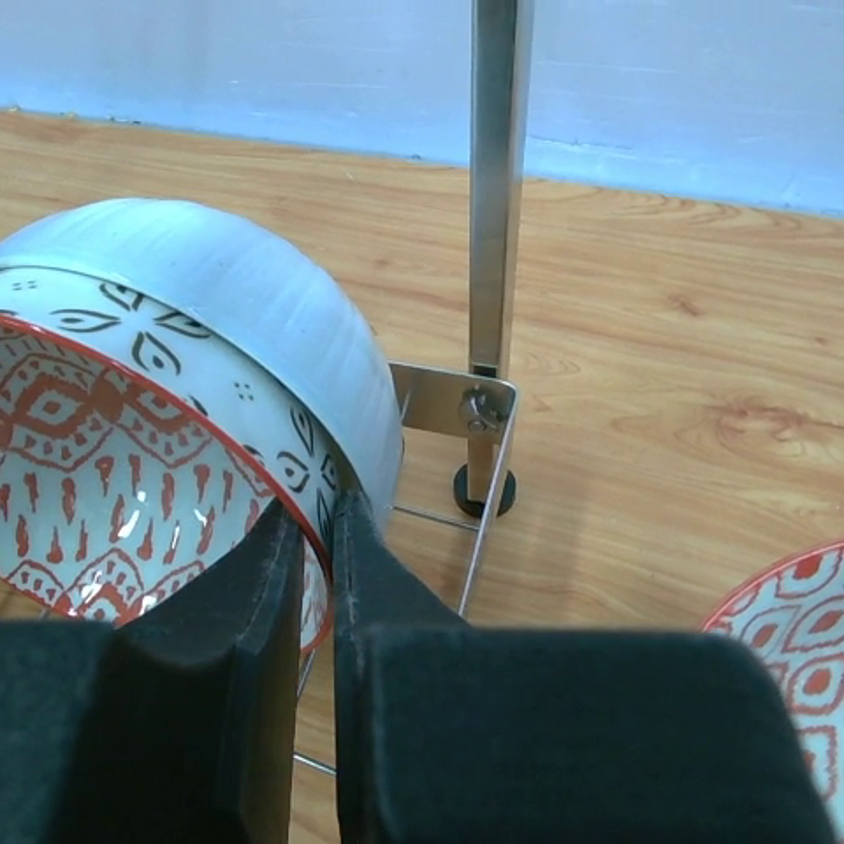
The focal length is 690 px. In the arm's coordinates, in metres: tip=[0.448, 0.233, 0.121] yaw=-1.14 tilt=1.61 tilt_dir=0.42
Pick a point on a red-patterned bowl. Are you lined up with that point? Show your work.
Red-patterned bowl: pixel (830, 619)
Going straight down, the gripper lands at: (320, 507)
Gap right in the picture: about 0.113 m
Gap up in the picture: about -0.017 m
Picture right, in the arm's axes = (cos(yaw), sin(yaw)) = (cos(-1.14), sin(-1.14)) = (0.418, -0.909)
Picture up, in the arm's axes = (-sin(yaw), cos(yaw)) = (0.909, 0.418)
Move = gap right * picture right + gap up * picture up = 0.113 * (0.418, -0.909) + (-0.017) * (0.909, 0.418) = (0.032, -0.110) m
New position = tip + move = (0.448, 0.233) + (0.032, -0.110) = (0.480, 0.123) m
Length of the move = sqrt(0.032^2 + (-0.110)^2) = 0.115 m
Lined up (within 0.02 m)? 0.115 >= 0.02, so no
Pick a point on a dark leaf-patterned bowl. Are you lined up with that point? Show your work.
Dark leaf-patterned bowl: pixel (87, 440)
Going straight down, the gripper lands at: (320, 507)
Gap right in the picture: about -0.066 m
Gap up in the picture: about 0.034 m
Picture right, in the arm's axes = (cos(yaw), sin(yaw)) = (cos(-1.14), sin(-1.14)) = (0.418, -0.909)
Picture up, in the arm's axes = (-sin(yaw), cos(yaw)) = (0.909, 0.418)
Move = gap right * picture right + gap up * picture up = -0.066 * (0.418, -0.909) + 0.034 * (0.909, 0.418) = (0.003, 0.074) m
New position = tip + move = (0.448, 0.233) + (0.003, 0.074) = (0.451, 0.307) m
Length of the move = sqrt(0.003^2 + 0.074^2) = 0.074 m
Lined up (within 0.02 m)? 0.074 >= 0.02, so no
